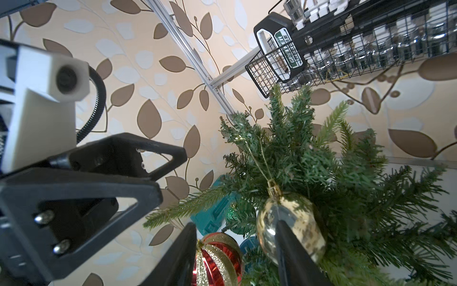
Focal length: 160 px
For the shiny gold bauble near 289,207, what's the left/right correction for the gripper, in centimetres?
4.6 centimeters to the right
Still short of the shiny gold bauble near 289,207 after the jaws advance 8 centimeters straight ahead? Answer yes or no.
No
